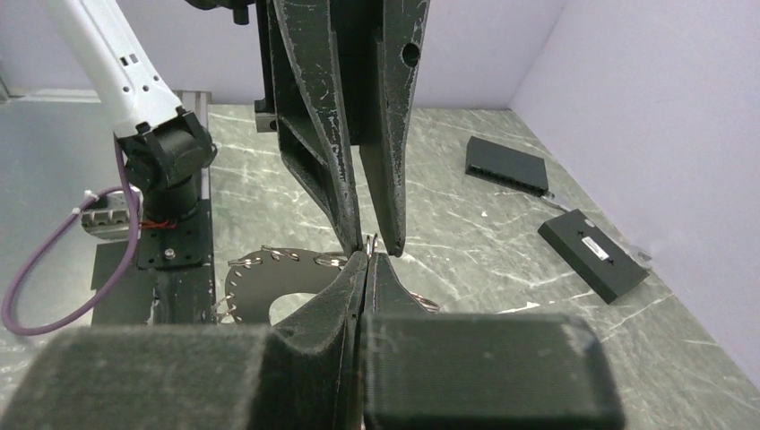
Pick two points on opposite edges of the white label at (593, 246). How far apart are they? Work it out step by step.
Real span: about 4.9 cm
Opposite edges: (584, 237), (606, 259)
Span in pixels = sqrt((606 - 584)^2 + (259 - 237)^2) = 31 px
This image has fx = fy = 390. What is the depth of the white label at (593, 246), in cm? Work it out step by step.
Distance from the camera = focal length * real span / span in pixels = 390 * 4.9 / 31 = 61.6 cm
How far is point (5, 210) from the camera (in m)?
0.473
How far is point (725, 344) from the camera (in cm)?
59.1
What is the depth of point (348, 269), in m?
0.123
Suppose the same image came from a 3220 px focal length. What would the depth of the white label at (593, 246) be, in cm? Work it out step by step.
Distance from the camera = focal length * real span / span in pixels = 3220 * 4.9 / 31 = 509.0 cm
